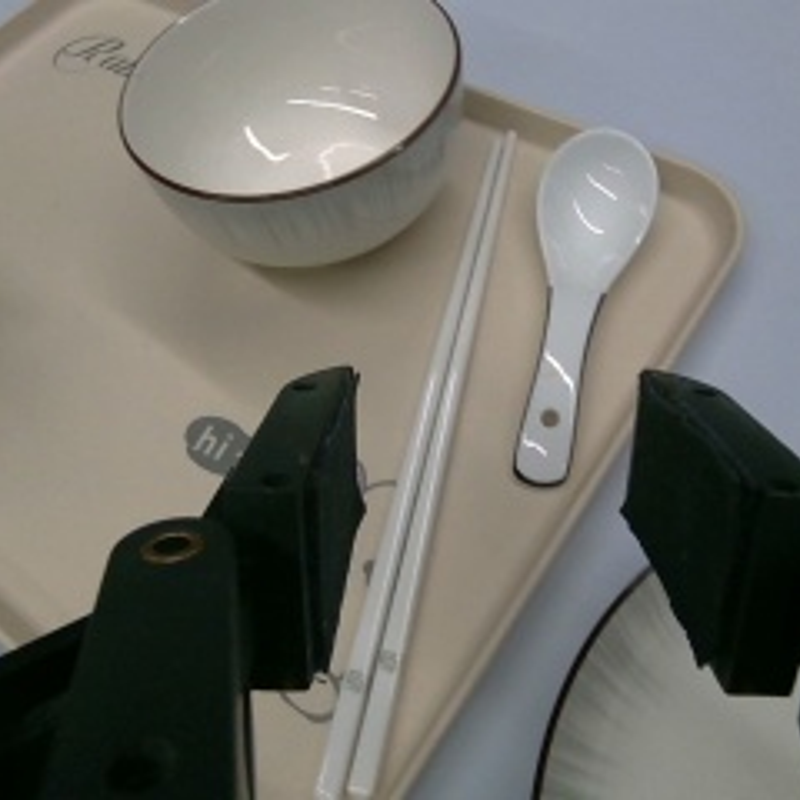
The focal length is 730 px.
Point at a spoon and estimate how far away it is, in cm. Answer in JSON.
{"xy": [598, 198], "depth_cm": 26.2}
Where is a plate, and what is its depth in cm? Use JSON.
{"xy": [651, 738], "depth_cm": 18.9}
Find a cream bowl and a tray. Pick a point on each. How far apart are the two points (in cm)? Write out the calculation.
Cream bowl: pixel (295, 95), depth ≈ 28.8 cm
Tray: pixel (51, 355), depth ≈ 27.4 cm
Difference across the image ≈ 13.8 cm
Depth difference = 28.8 − 27.4 = 1.4 cm
Total distance = √(difference across the image² + depth difference²) = √(13.8² + 1.4²) = 13.9 cm
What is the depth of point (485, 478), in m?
0.230
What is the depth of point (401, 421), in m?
0.243
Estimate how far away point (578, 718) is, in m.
0.170
